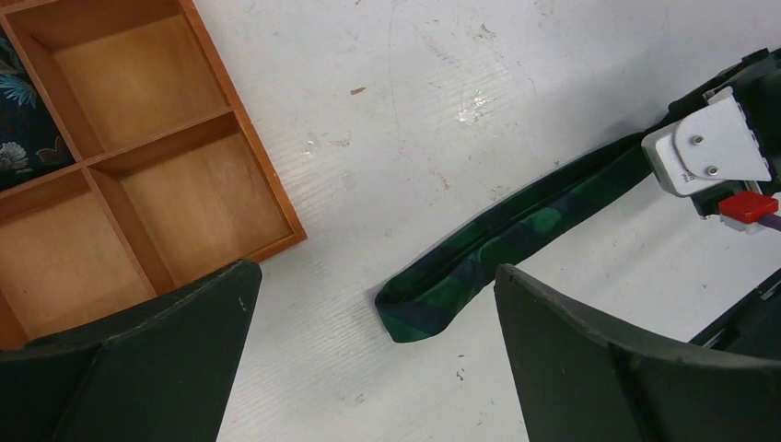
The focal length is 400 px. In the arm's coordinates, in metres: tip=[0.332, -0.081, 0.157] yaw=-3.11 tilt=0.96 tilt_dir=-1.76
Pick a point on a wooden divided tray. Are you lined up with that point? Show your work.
Wooden divided tray: at (167, 204)
Where the gripper would land if it went straight down: (324, 257)
Gap right in the image ≈ -0.104 m
Gap up in the image ≈ 0.035 m
Image right, in the arm's axes = (cos(yaw), sin(yaw)) = (cos(-3.11), sin(-3.11)) = (-1.000, -0.032)
Image up, in the arm's axes = (-sin(yaw), cos(yaw)) = (0.032, -1.000)
Move = gap right × image right + gap up × image up = -0.104 × (-1.000, -0.032) + 0.035 × (0.032, -1.000) = (0.105, -0.032) m
Goal = tip + move = (0.332, -0.081) + (0.105, -0.032) = (0.437, -0.113) m
Distance to move = √(0.105² + (-0.032)²) = 0.110 m
Lined up (within 0.02 m)? 0.110 ≥ 0.02, so no
